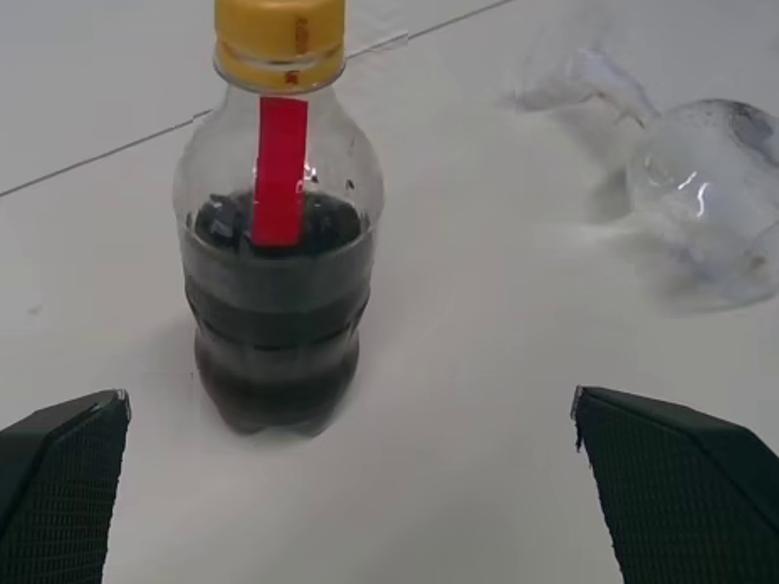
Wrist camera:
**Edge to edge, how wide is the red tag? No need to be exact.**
Roughly 0.01 m

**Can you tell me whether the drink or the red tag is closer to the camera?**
The red tag

